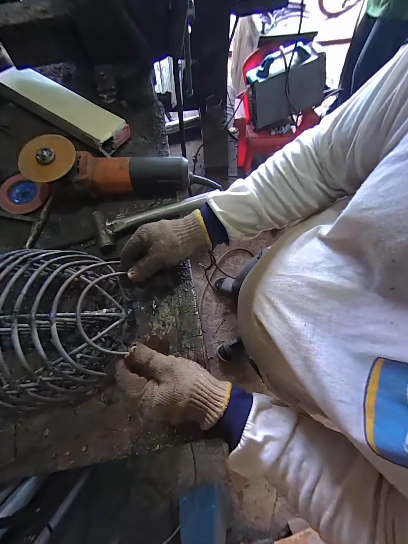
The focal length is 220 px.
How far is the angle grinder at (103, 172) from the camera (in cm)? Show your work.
Opposite edges: (19, 155), (190, 186)
True span: about 31.9 cm
Span in pixels = sqrt((190 - 19)^2 + (186 - 155)^2) = 174 px
Distance = focal length * true span / span in pixels = 220 * 31.9 / 174 = 40.3 cm
